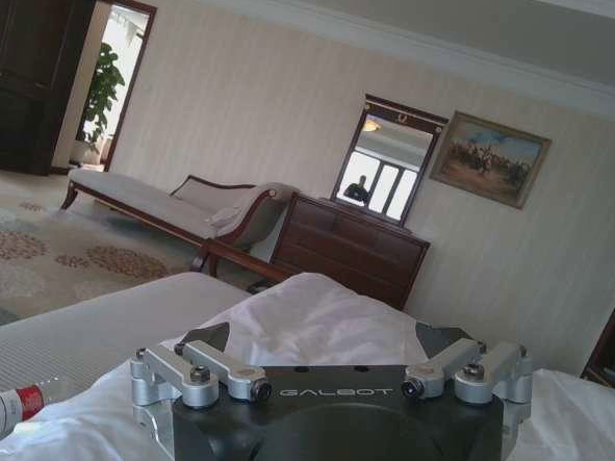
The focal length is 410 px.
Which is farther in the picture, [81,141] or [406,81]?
[81,141]

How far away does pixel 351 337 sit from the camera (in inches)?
47.15

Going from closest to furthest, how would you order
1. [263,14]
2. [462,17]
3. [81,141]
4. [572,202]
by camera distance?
[462,17] < [572,202] < [263,14] < [81,141]

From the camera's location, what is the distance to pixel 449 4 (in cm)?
283.8

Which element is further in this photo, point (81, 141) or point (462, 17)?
point (81, 141)

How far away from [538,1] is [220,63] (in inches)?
103.58

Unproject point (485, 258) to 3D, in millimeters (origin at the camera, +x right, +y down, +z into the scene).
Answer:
(1497, 238, 3458)

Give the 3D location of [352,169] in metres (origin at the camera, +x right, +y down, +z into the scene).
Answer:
(0.395, -0.540, 3.640)

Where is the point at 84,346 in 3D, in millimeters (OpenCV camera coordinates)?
(-549, 285, 992)

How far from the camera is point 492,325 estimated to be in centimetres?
346.0

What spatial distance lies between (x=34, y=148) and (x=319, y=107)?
9.779 ft

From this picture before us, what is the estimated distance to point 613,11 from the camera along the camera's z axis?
7.759ft

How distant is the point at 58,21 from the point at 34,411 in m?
4.502

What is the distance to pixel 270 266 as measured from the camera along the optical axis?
189.0 cm

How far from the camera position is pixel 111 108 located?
510.5 cm

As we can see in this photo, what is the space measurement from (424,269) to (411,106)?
140.2 cm

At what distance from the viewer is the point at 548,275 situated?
3353 mm

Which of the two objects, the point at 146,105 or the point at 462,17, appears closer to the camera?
the point at 462,17

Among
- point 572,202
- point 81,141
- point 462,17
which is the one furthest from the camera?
point 81,141

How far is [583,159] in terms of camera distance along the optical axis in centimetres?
327.2

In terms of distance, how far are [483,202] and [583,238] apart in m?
0.812

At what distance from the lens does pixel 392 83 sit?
11.686 ft

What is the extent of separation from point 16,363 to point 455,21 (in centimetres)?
331.9
